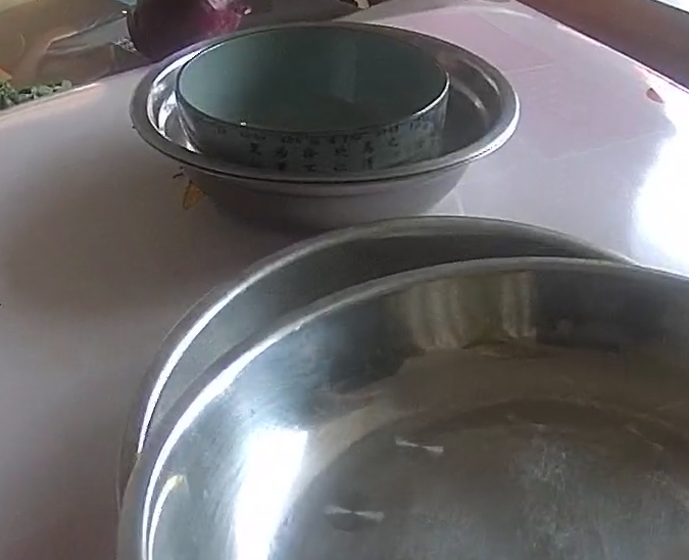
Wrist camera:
Prompt: I'm wondering how far the teal bowl seen at column 315, row 101 is from the spot at column 239, row 178. Don't use digits.
Response: seven centimetres

Prompt: How far back from the lens is the steel basin seen at column 478, row 115? Don't use digits.
Response: thirty-two centimetres

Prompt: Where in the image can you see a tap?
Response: not in this picture

